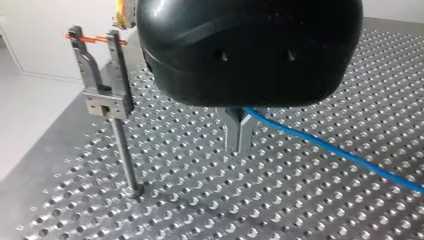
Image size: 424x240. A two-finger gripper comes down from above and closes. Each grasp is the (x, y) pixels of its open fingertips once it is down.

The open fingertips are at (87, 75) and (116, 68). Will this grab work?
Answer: No

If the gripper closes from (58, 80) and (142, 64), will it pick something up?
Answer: Yes

